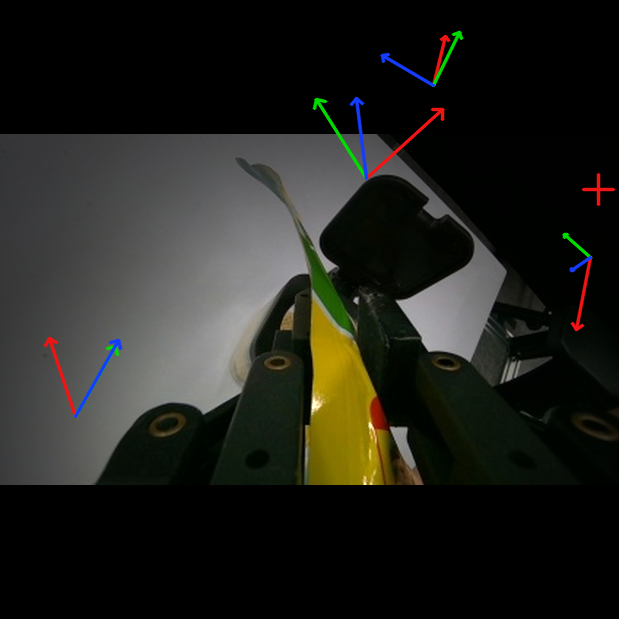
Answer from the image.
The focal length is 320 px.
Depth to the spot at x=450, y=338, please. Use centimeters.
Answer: 36.2 centimetres.
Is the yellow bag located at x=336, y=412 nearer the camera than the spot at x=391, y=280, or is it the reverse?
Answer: The yellow bag located at x=336, y=412.
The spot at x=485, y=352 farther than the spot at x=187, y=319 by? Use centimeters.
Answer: 109.2 centimetres.
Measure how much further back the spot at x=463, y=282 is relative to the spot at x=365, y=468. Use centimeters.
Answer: 33.1 centimetres.
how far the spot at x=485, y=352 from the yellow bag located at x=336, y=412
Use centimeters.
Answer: 147.9 centimetres.
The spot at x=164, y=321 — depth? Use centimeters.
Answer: 24.4 centimetres.
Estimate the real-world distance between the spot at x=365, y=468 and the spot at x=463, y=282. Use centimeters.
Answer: 38.3 centimetres.
